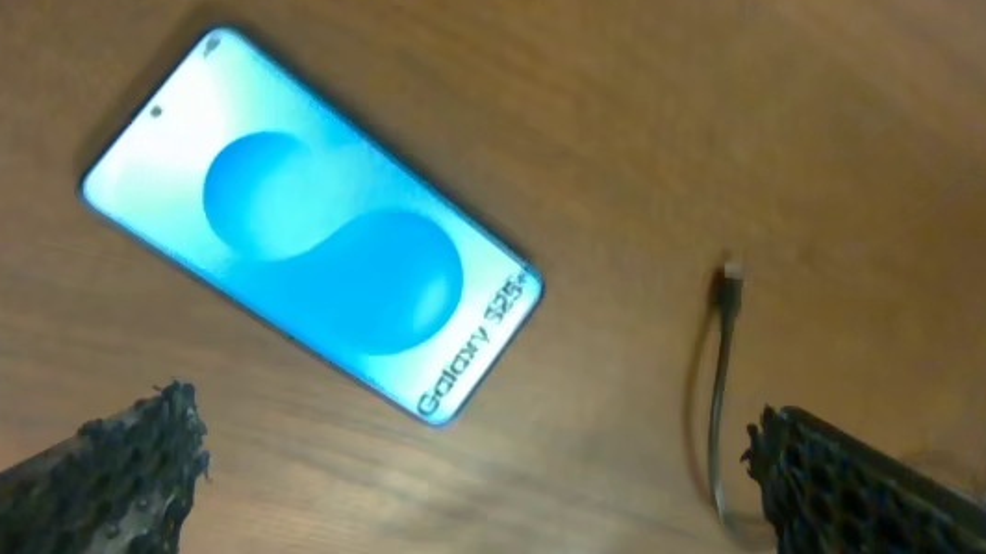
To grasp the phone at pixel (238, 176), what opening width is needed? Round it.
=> 8 cm
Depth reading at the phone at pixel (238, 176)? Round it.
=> 21 cm
